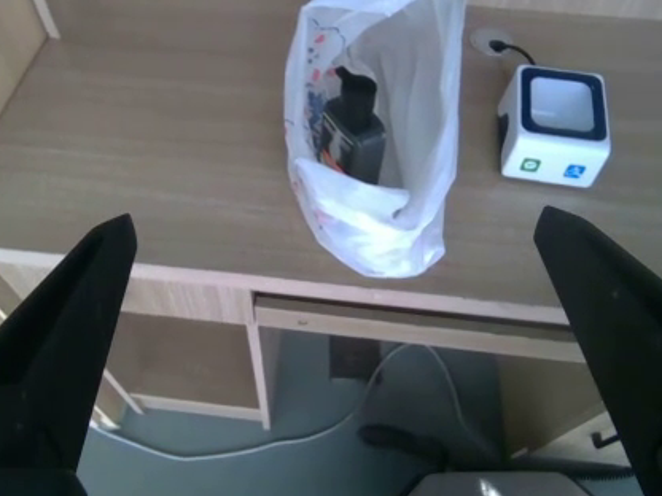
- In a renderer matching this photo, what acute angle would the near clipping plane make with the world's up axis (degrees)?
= 56
